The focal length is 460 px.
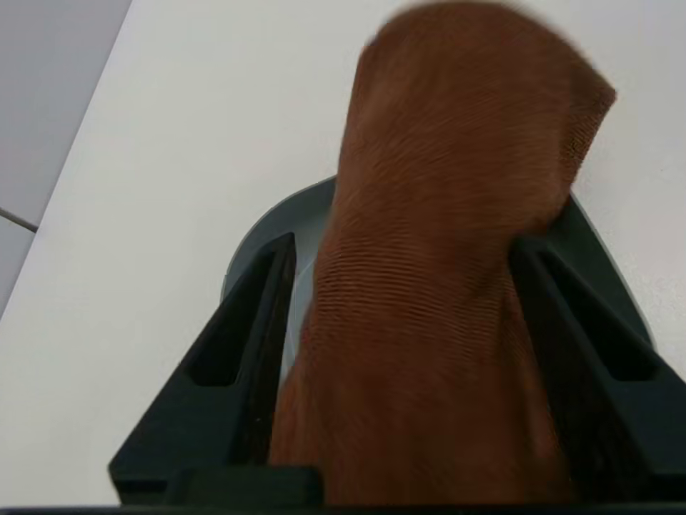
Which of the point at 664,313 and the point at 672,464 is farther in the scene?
the point at 664,313

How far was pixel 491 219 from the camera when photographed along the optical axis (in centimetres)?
12.5

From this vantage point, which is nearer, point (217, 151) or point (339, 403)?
point (339, 403)

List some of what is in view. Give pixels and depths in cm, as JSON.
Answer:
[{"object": "towel", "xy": [449, 271], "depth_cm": 12.2}]

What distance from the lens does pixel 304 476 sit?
2.41 inches

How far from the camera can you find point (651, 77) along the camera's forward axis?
0.185 m

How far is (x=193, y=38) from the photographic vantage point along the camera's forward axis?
30.7 centimetres

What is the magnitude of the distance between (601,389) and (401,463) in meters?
0.055

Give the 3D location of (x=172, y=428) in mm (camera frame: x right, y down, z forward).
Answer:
(-27, 27, 74)

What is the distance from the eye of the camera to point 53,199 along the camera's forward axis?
284 mm

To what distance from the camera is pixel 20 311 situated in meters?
0.252

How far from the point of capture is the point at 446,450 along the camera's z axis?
116 mm

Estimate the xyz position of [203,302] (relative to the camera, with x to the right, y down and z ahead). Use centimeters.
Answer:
(-6.4, 2.1, 21.4)

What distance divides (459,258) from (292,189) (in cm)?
12.0

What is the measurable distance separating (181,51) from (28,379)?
0.214 meters

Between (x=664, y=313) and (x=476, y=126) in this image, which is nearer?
(x=476, y=126)

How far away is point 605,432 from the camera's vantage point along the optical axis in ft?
0.253

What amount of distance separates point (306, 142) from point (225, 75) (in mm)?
85
